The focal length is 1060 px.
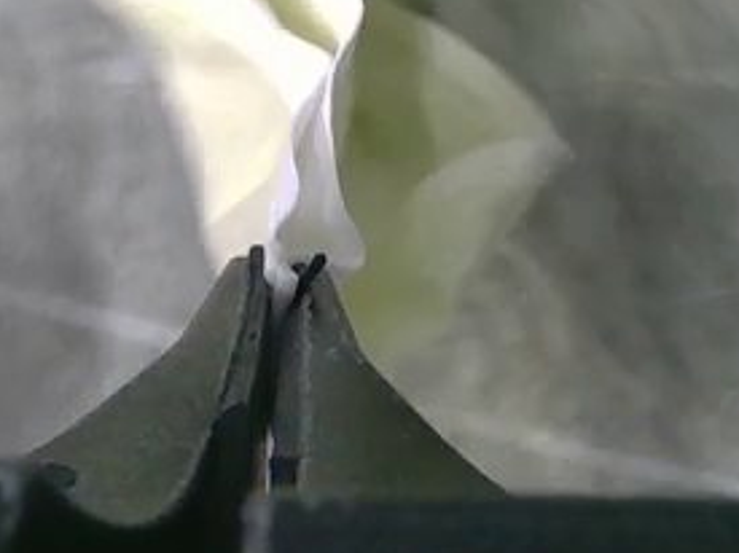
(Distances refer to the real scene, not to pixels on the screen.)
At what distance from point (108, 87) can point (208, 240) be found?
0.06 metres

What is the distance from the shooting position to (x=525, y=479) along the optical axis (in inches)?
8.65

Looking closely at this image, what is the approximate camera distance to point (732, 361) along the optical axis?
198mm

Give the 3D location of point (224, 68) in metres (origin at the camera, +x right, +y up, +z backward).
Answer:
(-0.028, 0.040, -0.199)

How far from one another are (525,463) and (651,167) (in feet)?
0.21

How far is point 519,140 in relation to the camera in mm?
218

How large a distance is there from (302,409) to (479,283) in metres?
0.14

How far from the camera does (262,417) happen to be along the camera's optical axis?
97 mm

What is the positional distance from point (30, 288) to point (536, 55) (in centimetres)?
16.7

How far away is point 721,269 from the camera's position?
199mm

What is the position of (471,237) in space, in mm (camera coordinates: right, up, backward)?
(21, 8, -219)

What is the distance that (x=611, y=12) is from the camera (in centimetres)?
21.2

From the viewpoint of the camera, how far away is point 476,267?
22.5cm

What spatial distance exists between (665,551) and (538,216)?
0.19 m

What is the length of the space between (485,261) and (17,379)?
0.511ft

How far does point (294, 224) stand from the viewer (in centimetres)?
15.6

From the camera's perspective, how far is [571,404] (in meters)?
0.21

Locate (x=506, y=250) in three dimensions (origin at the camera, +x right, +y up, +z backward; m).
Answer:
(0.029, 0.006, -0.223)
